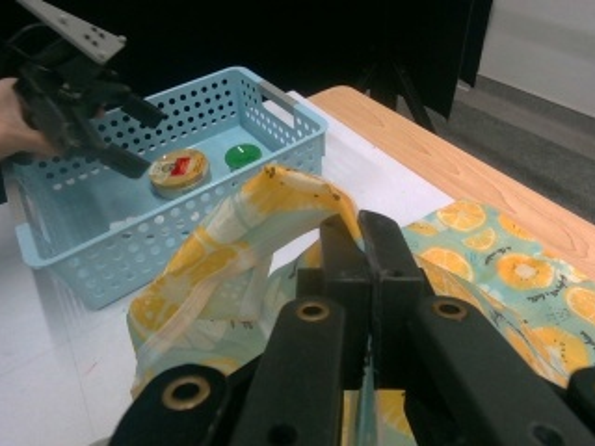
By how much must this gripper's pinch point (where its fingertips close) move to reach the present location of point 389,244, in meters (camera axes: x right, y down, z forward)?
(0.006, -0.002, -0.021)

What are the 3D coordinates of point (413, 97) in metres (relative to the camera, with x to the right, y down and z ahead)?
(0.425, -0.458, 1.451)

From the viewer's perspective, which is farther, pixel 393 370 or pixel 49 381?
pixel 49 381

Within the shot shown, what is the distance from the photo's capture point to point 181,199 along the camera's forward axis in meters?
0.36

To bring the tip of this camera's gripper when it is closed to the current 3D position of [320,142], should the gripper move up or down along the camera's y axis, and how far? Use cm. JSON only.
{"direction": "up", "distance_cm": 9.0}

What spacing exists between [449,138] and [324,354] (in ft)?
5.41

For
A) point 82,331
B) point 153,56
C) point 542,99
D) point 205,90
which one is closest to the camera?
point 82,331

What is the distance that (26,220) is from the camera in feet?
1.18

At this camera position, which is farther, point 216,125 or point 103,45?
point 216,125

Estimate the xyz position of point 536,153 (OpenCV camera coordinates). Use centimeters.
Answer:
(87.5, -25.6, 142.8)

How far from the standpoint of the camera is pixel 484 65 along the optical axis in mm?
1709

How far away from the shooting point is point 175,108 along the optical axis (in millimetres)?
528

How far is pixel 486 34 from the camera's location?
1.64 metres

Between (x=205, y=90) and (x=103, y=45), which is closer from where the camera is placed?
(x=103, y=45)

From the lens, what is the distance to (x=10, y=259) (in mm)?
448

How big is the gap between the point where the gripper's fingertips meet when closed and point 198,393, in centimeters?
6.3

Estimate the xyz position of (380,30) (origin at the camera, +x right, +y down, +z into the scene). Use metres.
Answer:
(0.290, -0.672, 1.391)

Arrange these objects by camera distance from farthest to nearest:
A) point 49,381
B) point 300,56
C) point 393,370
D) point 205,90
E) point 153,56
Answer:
point 300,56
point 153,56
point 205,90
point 49,381
point 393,370

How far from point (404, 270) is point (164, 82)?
103.6 centimetres

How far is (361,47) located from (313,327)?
1474 mm

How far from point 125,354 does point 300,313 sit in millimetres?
330

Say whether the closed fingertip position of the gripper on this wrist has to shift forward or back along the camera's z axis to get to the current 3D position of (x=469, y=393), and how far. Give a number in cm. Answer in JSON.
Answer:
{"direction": "back", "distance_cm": 6.0}

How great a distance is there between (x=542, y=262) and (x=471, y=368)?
0.35m

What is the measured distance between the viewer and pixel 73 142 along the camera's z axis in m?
0.35

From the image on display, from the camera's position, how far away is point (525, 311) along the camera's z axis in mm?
323

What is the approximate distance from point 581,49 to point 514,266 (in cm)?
143.7

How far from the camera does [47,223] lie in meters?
0.42
